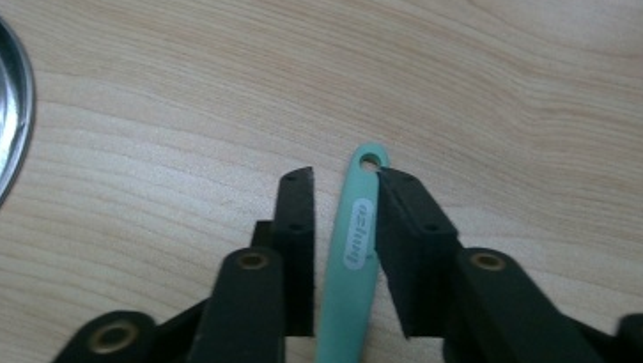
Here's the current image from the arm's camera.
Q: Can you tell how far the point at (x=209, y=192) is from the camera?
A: ~14.5 cm
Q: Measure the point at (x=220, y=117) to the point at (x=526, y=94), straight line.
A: ~12.4 cm
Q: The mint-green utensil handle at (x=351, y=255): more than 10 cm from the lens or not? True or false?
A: True
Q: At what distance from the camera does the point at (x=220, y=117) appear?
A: ~15.3 cm
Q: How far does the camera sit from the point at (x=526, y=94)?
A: ~15.6 cm
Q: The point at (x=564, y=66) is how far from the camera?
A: ~15.9 cm
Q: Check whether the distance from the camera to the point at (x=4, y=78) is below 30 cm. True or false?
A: True
